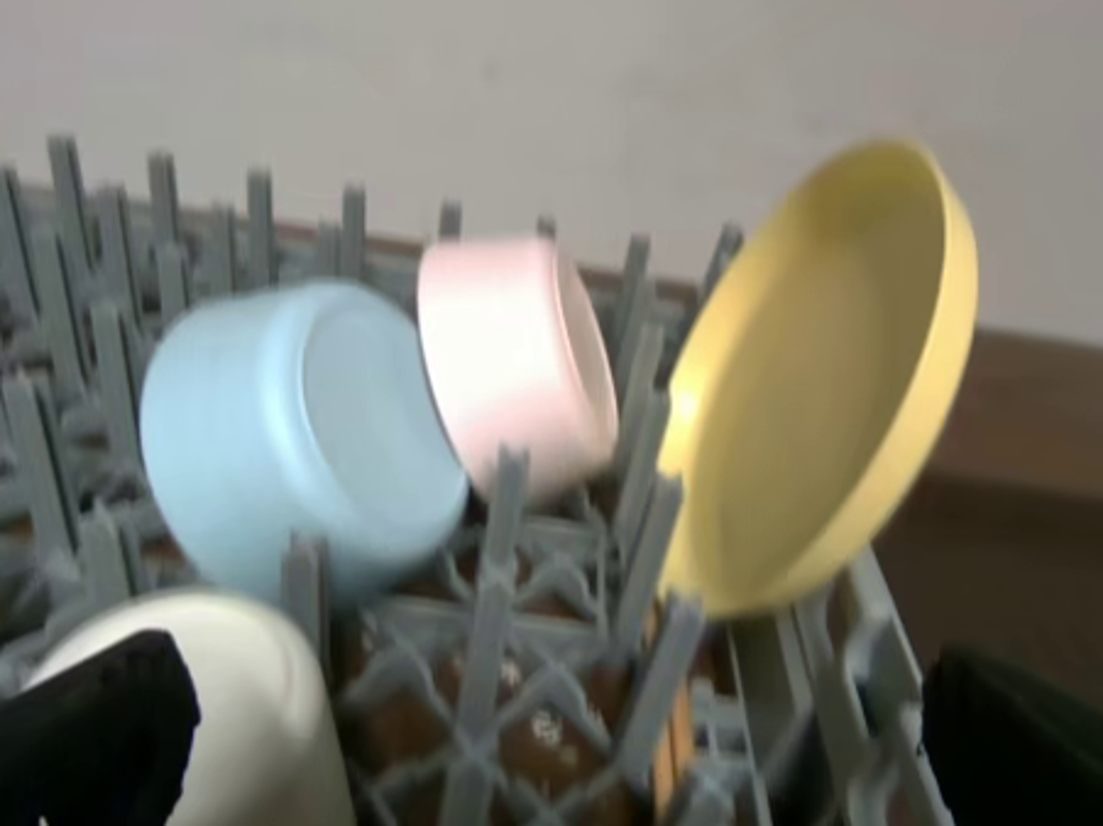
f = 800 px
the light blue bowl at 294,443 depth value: 226 millimetres
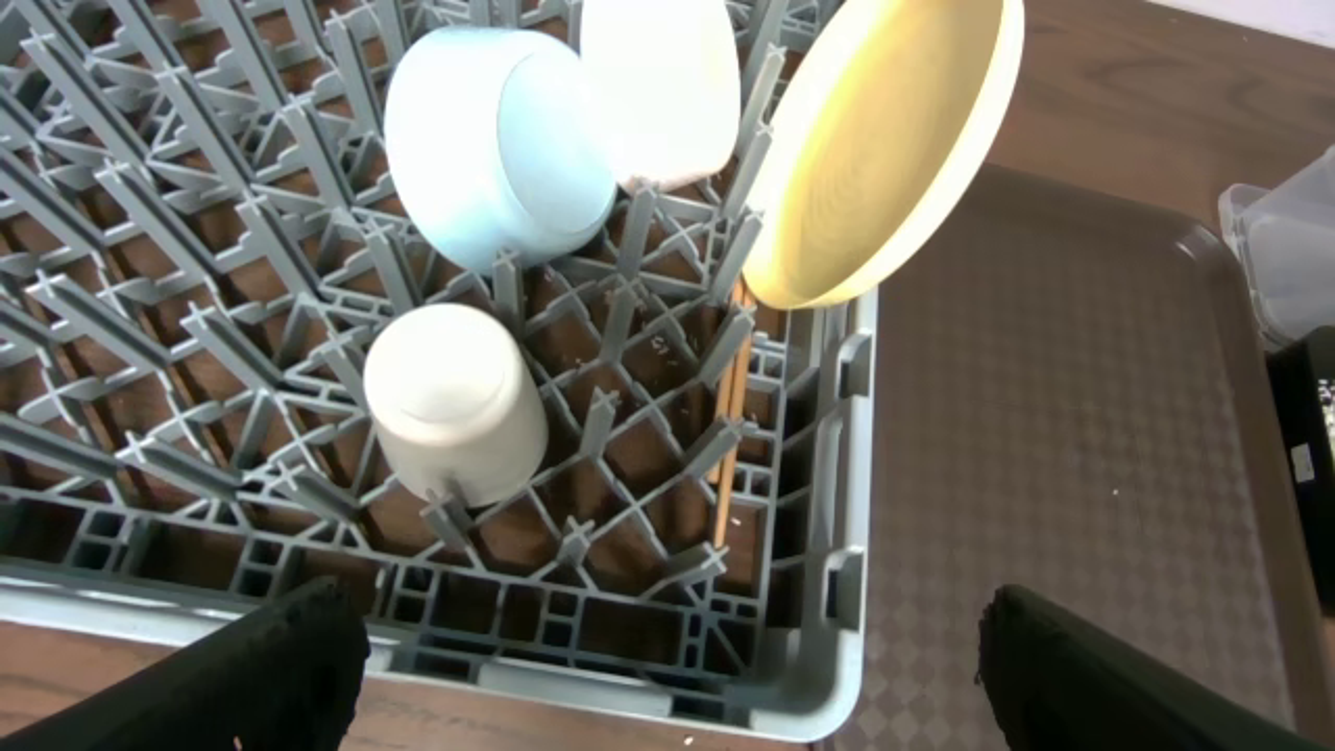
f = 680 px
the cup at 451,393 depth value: 247 millimetres
